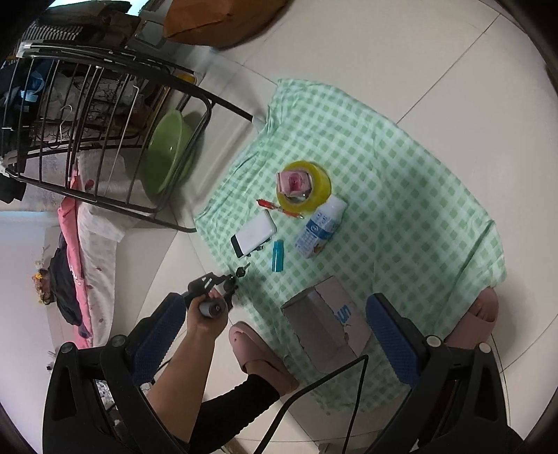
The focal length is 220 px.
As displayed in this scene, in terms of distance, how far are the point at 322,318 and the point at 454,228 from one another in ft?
1.015

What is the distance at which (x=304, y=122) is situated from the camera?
0.441m

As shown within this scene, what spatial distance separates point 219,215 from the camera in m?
0.606

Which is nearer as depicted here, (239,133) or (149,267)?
(239,133)

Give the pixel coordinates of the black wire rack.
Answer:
[87,87]

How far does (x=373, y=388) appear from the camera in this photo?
34.1 cm

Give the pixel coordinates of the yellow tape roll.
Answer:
[307,185]

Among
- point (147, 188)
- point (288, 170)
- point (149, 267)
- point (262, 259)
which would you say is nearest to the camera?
point (288, 170)

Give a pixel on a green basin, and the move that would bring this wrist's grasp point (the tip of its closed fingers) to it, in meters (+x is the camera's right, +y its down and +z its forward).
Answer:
[169, 150], offset (-0.446, -0.396, 0.659)

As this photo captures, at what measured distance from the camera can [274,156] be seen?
19.56 inches

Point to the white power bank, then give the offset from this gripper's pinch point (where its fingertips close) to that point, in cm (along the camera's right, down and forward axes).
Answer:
(253, 234), offset (-5.2, -3.8, 39.8)

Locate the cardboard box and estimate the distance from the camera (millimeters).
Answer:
[324, 327], 400 millimeters

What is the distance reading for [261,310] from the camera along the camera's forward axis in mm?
532

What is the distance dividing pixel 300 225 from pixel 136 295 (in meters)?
1.008

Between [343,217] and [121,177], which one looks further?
[121,177]

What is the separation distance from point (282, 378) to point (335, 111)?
2.091ft

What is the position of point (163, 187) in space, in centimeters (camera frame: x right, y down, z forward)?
(-39.4, -17.1, 68.3)

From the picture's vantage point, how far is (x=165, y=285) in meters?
0.869

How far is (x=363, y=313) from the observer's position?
37.8 centimetres

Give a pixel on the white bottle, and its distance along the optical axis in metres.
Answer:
(321, 227), 0.387 metres

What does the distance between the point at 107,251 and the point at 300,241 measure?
0.661 meters

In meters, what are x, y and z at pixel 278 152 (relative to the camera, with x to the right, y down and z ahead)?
(0.010, -0.200, 0.491)

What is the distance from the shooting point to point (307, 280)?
17.93 inches
